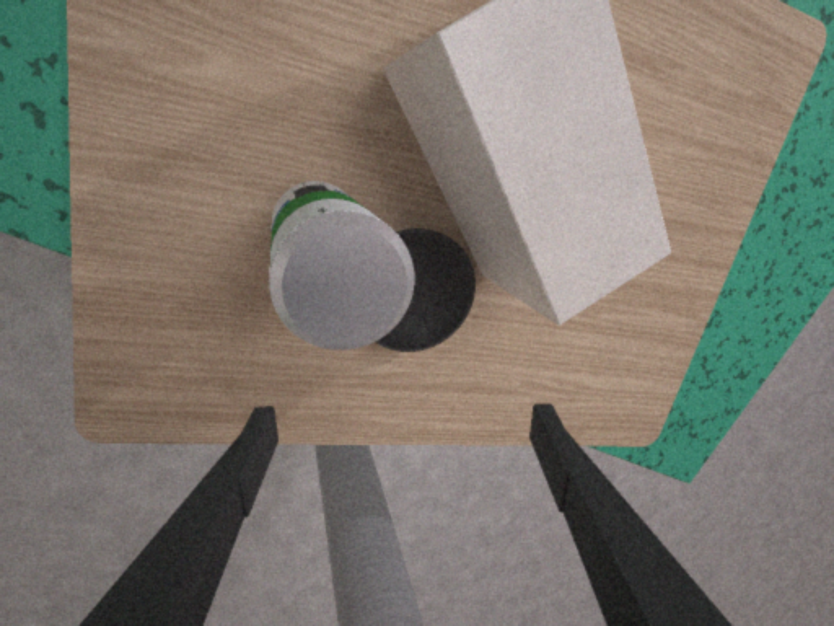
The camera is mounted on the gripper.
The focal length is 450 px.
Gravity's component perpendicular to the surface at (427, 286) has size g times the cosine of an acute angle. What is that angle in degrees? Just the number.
0

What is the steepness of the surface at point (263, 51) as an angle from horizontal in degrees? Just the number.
0

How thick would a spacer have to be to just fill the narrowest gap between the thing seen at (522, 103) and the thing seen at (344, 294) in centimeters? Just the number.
5.4

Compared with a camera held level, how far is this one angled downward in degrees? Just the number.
64

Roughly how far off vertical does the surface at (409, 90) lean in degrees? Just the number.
0

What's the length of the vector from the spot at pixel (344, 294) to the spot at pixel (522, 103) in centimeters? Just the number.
11.3

